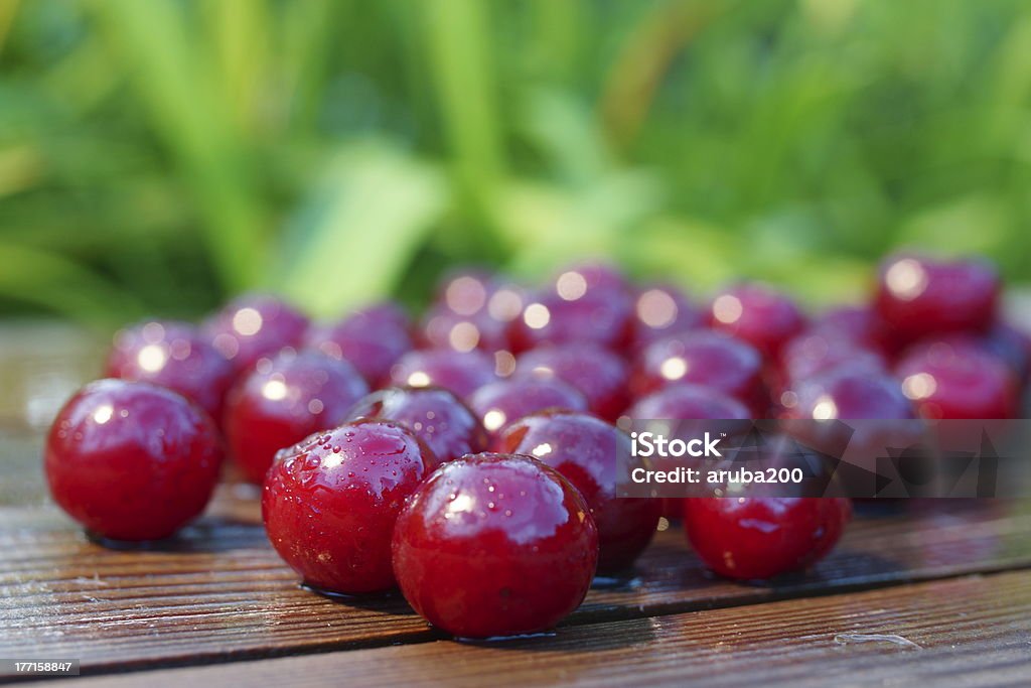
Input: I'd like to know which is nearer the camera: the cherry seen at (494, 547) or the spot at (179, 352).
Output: The cherry seen at (494, 547)
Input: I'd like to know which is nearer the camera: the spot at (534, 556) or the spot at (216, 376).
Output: The spot at (534, 556)
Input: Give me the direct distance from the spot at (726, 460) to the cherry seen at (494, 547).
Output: Roughly 3.4 centimeters
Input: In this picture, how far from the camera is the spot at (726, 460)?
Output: Roughly 18.9 centimeters
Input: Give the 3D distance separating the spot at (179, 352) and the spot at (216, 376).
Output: Roughly 0.6 centimeters
